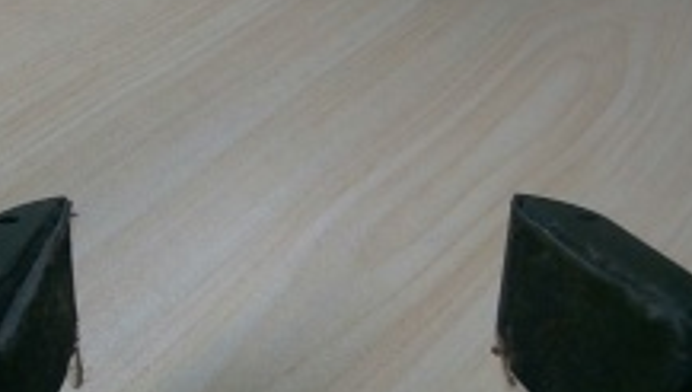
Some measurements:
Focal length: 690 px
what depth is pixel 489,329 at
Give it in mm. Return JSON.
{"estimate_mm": 163}

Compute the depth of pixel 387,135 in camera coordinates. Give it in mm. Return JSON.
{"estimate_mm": 188}

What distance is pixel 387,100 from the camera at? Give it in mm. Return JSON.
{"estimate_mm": 195}

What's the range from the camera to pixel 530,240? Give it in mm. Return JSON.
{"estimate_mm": 96}

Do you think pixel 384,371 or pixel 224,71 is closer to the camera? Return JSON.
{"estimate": "pixel 384,371"}

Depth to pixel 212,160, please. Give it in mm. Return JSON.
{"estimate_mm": 169}

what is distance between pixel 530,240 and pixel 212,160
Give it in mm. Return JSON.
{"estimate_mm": 94}

